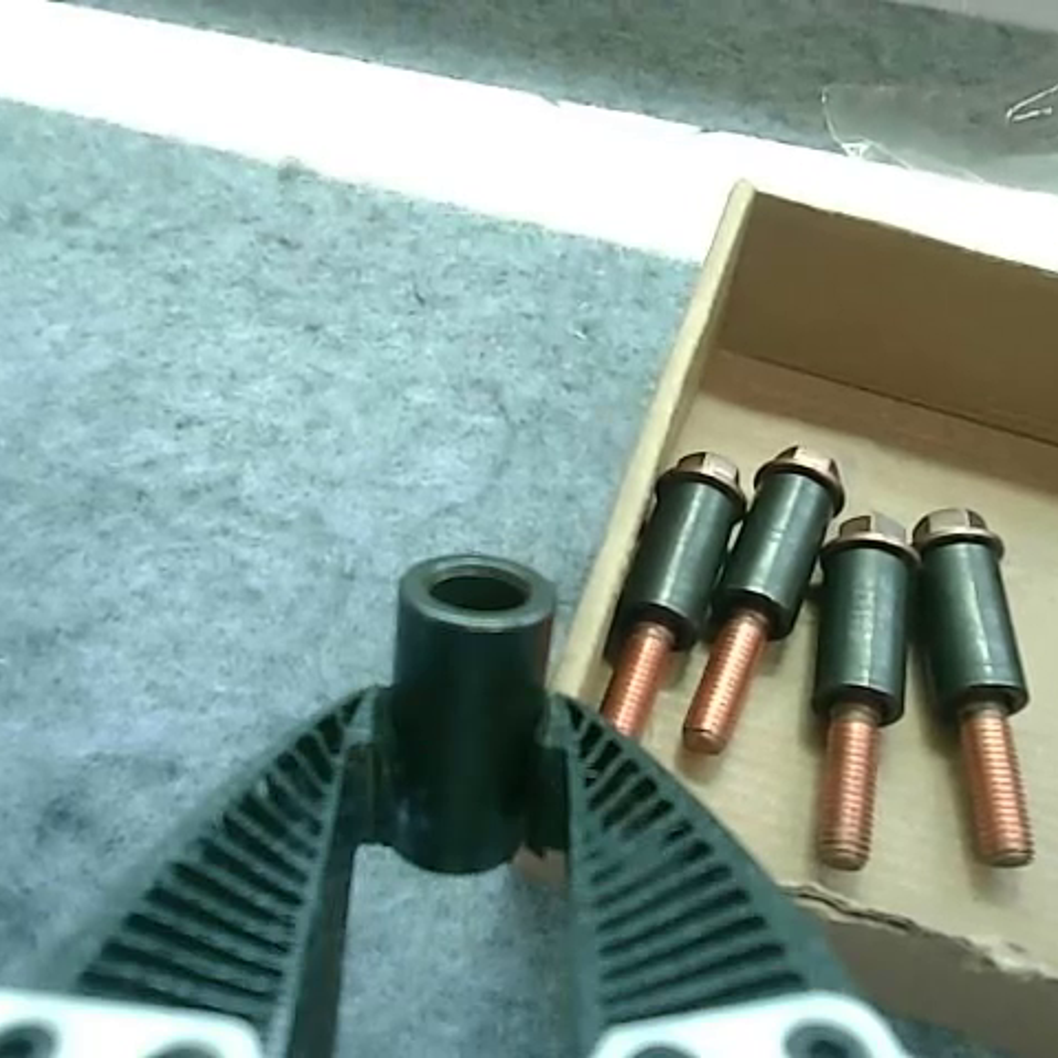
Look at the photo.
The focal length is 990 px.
At full length, the black sleeve seen at (474, 702) measures close to 3.9 cm.
From the image, the width of the black sleeve seen at (474, 702) is estimated at 1.8 cm.
The estimated distance from the black sleeve seen at (474, 702) to the box seen at (931, 333) is 18.0 cm.
Out of the black sleeve seen at (474, 702) and the box seen at (931, 333), closest to the camera is the black sleeve.
